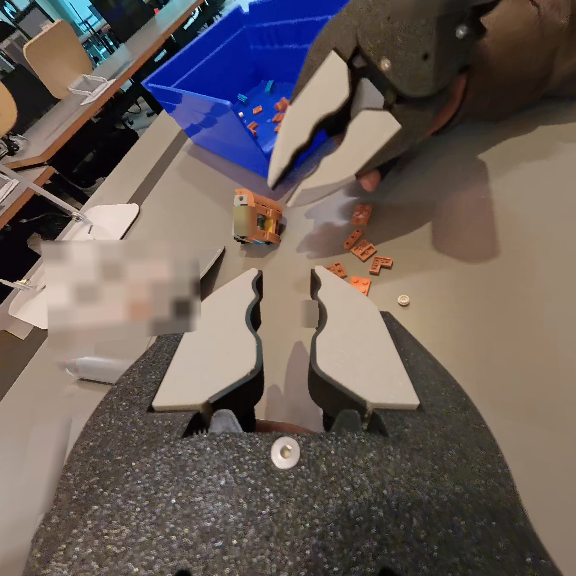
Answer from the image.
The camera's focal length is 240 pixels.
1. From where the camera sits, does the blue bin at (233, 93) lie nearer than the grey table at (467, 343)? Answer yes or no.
No
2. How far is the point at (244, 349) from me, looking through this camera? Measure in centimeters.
The camera is 7.8 cm from the point at (244, 349).
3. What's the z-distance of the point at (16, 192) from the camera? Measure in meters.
Somewhere near 1.196 m.
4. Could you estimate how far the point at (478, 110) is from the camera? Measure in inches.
8.3 in.
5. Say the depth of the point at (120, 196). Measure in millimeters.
Estimated at 454 mm.
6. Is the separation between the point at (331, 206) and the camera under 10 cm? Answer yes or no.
No
